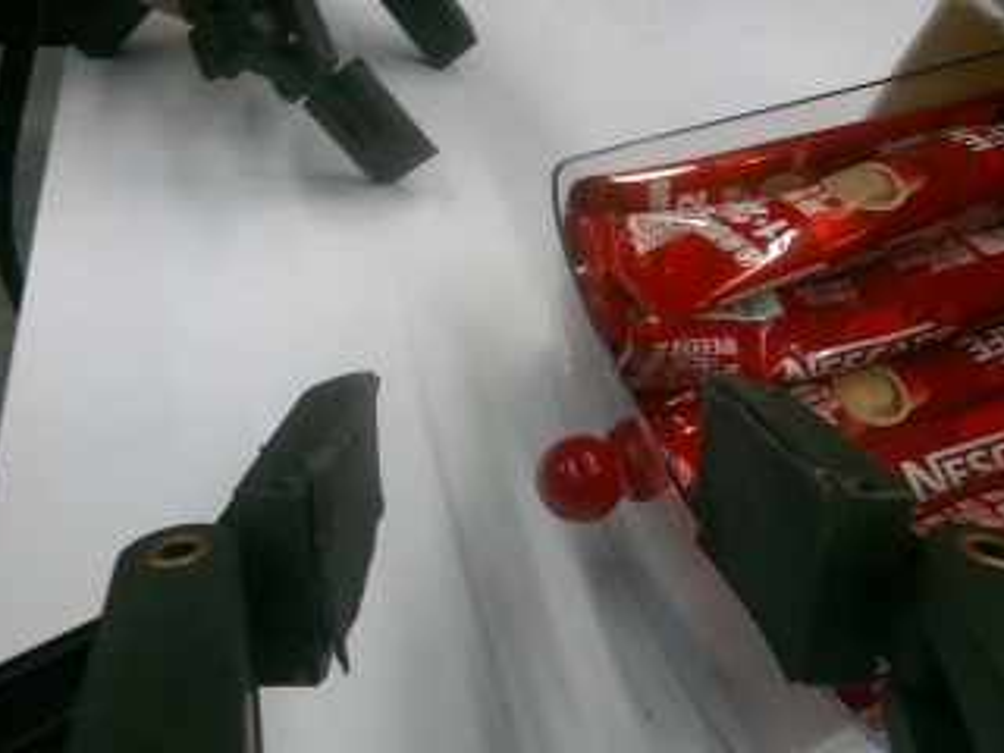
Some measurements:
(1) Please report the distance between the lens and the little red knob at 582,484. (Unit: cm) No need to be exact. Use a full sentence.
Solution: The little red knob at 582,484 has a depth from the camera of 14 cm.
